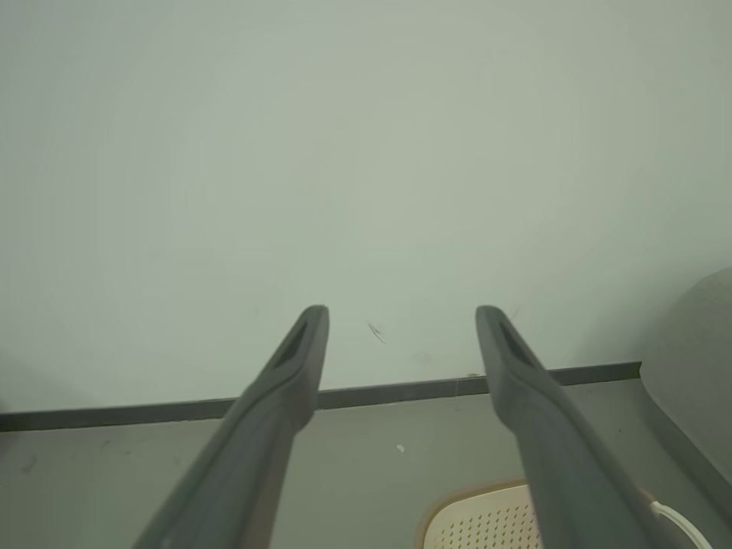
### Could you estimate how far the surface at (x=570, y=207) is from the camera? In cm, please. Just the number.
54.4

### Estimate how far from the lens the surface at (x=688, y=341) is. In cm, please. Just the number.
47.0

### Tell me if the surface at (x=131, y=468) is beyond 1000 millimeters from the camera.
no

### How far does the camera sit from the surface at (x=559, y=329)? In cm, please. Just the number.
65.7

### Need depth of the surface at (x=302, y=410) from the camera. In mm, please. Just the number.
88

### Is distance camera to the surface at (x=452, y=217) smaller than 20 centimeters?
no

